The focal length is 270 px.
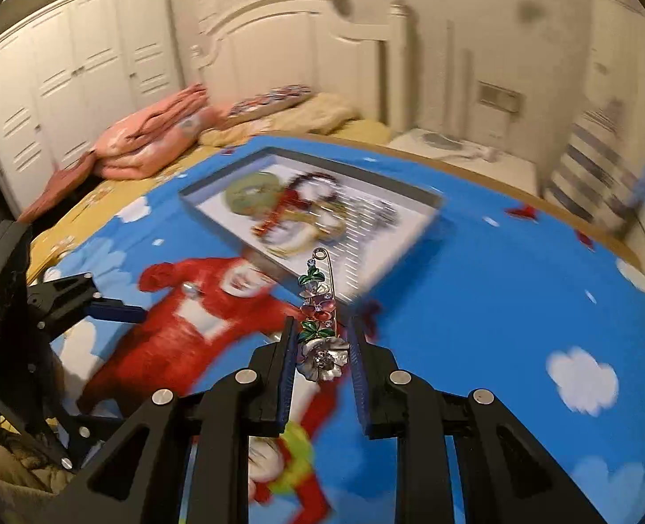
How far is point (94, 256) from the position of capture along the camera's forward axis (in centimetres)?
30.1

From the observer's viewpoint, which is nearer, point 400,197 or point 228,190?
point 400,197

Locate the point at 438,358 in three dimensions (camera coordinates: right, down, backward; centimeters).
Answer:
(8.3, 6.9, -17.4)

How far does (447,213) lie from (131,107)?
238.2cm

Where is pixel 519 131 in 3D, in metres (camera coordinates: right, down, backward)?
(0.706, -0.462, -0.703)

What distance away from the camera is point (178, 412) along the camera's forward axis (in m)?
0.063

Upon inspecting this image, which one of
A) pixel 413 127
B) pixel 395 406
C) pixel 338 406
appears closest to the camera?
pixel 395 406

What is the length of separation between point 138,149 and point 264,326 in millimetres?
1117

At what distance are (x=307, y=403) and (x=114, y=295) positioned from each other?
0.812ft

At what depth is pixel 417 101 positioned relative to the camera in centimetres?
89.8

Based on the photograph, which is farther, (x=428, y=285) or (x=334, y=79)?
(x=334, y=79)

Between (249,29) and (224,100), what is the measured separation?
1.896ft

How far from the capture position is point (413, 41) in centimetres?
73.2

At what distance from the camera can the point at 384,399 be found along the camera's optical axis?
0.074m

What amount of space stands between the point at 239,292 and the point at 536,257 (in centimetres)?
30.5

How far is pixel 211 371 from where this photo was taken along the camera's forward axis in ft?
0.597

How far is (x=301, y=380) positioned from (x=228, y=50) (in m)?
1.805

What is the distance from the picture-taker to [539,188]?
75.8cm

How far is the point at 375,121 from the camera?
0.995 meters

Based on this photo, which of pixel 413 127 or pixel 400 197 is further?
pixel 413 127

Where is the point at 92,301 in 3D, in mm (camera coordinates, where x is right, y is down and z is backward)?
(-194, 34, -168)

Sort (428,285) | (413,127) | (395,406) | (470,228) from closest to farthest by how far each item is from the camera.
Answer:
(395,406) → (428,285) → (470,228) → (413,127)

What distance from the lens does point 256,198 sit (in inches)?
12.20
